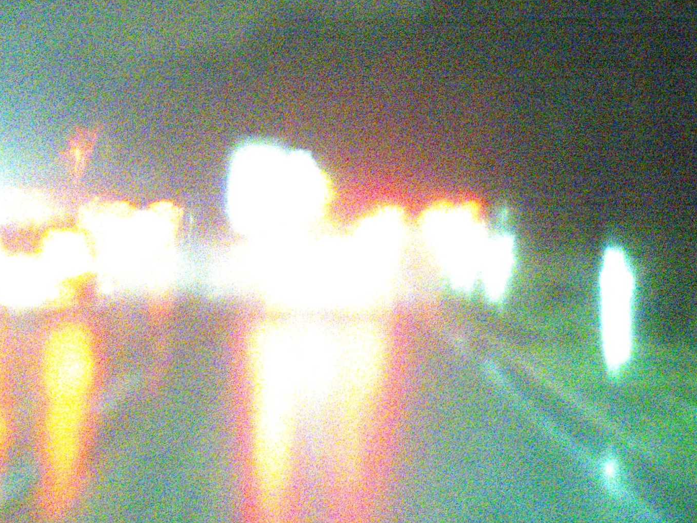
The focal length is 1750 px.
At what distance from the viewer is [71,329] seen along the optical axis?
23011 mm

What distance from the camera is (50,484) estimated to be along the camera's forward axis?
9874mm

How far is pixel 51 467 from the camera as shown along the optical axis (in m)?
10.4

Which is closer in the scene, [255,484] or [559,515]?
[559,515]

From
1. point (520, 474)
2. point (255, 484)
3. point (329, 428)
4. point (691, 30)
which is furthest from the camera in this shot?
point (691, 30)

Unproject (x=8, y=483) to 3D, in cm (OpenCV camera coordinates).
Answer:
(-187, 121, 972)

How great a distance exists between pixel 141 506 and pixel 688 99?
26533 mm

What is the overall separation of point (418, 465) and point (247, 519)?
202cm

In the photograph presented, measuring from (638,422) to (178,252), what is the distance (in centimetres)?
3733

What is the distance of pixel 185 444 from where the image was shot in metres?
11.5

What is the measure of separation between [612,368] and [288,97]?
59.3 m

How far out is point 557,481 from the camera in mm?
10307

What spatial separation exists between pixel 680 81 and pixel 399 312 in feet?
39.1

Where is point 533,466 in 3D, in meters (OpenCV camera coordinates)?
(1.14, 1.26, 10.82)

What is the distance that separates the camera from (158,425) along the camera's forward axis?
12.7 m

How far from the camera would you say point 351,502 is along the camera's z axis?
363 inches

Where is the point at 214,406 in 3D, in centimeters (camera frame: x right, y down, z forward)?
(-107, 115, 1407)

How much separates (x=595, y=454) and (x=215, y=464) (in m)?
2.54

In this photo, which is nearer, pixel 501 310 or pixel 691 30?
pixel 501 310

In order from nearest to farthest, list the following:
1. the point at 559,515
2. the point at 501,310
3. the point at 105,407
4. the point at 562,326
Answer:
the point at 559,515 → the point at 105,407 → the point at 562,326 → the point at 501,310

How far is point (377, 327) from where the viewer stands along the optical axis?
2378 cm

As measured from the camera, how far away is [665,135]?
39476mm

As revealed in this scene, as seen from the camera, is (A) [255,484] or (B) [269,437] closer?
(A) [255,484]
